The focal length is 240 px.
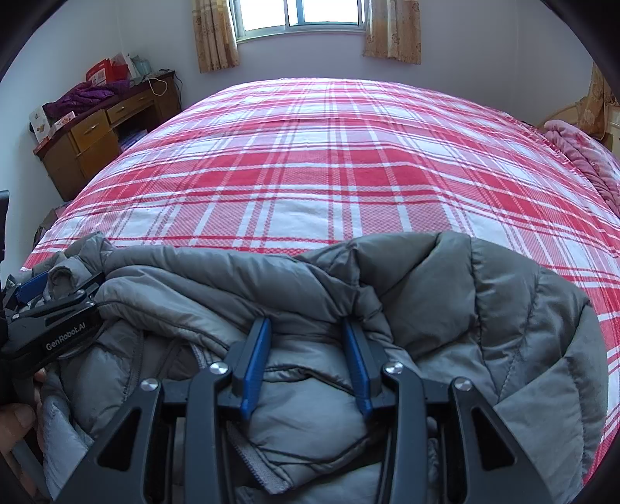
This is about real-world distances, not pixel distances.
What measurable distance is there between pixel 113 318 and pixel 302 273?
0.120 m

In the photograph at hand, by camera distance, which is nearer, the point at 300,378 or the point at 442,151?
the point at 300,378

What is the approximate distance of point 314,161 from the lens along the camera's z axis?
22.1 centimetres

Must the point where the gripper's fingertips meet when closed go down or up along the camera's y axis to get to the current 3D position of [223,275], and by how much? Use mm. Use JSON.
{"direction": "up", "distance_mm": 31}

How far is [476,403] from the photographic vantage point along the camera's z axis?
52 millimetres

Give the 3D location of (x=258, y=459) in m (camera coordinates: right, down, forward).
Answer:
(-0.016, 0.073, 0.066)

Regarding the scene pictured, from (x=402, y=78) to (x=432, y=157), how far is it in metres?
1.645

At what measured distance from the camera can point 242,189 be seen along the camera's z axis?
7.74 inches

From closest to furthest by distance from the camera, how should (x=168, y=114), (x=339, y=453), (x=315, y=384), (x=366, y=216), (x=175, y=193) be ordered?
(x=339, y=453) < (x=315, y=384) < (x=366, y=216) < (x=175, y=193) < (x=168, y=114)

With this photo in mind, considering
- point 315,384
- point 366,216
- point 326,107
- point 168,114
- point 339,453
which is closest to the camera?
point 339,453

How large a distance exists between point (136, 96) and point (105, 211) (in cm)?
157.6

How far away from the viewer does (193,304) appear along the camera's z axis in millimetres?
111

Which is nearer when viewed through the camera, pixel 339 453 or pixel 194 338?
pixel 339 453

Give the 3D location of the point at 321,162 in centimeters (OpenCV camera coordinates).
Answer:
(2.0, -10.1, 21.8)

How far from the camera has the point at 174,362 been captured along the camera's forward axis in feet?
0.336

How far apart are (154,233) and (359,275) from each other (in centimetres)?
16.4

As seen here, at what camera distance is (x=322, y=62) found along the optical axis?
1220 millimetres

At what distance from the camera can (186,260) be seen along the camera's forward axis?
12.0 centimetres

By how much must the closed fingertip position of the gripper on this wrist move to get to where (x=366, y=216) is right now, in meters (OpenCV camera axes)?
(0.046, -0.071, 0.034)

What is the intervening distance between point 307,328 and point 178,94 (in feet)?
7.203

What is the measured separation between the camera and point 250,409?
0.072 metres

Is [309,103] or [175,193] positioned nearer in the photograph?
[175,193]

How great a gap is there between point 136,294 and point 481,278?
18.6 centimetres

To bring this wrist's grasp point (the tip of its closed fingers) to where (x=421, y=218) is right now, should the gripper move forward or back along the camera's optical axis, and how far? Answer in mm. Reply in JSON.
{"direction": "forward", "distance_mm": 29}

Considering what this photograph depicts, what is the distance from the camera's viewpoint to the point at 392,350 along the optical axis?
9.9 centimetres

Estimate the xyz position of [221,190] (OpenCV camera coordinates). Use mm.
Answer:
(-72, -67, 199)

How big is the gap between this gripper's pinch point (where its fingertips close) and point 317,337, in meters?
0.019
